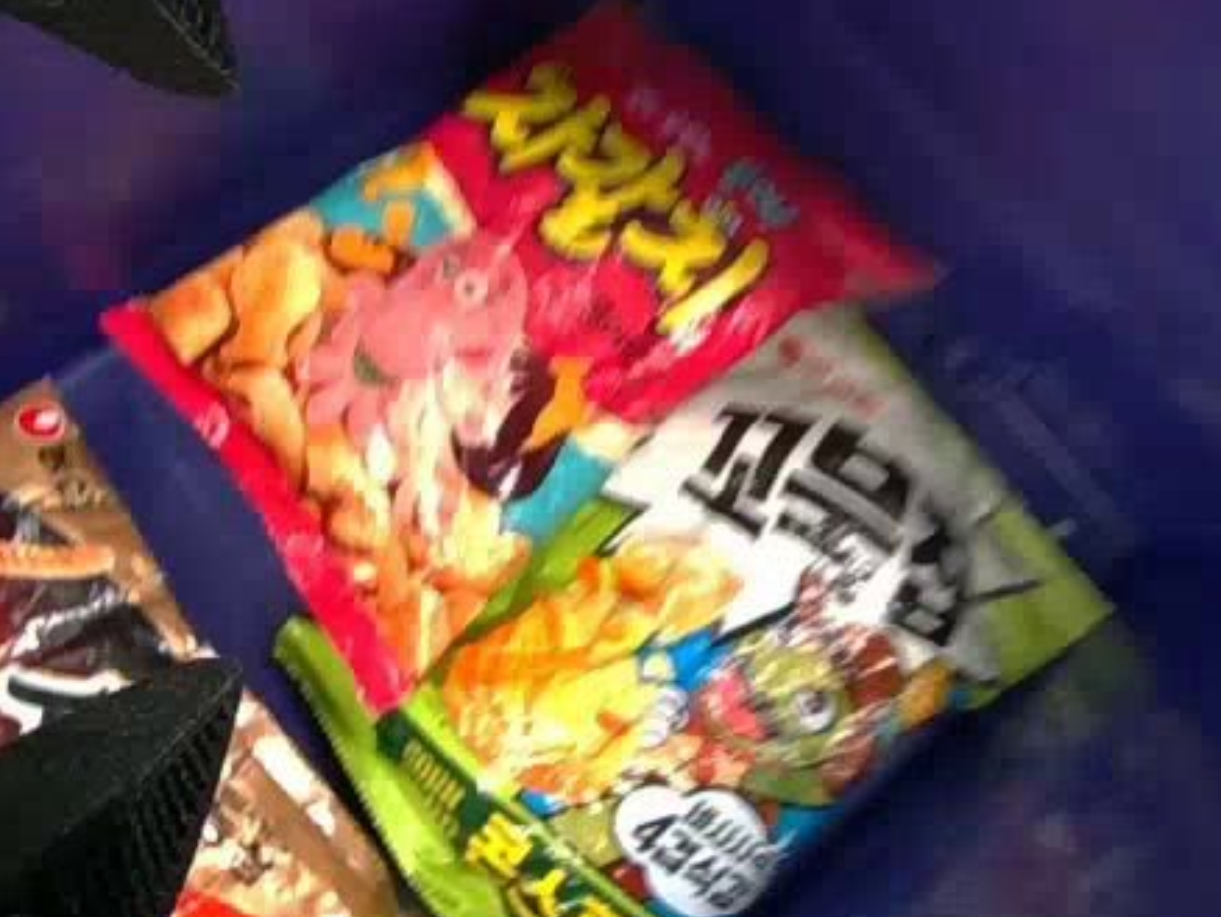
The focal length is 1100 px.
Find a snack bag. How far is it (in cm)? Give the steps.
Location: (807, 575)
Endpoints: (404, 871), (971, 447)
Size in the image = sqrt((971 - 404)^2 + (871 - 447)^2) = 708 px
Real size: about 23.1 cm
Depth = focal length * real size / size in the image = 1100 * 23.1 / 708 = 35.9 cm
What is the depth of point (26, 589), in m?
0.338
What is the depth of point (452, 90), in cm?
41.8
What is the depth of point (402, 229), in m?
0.362
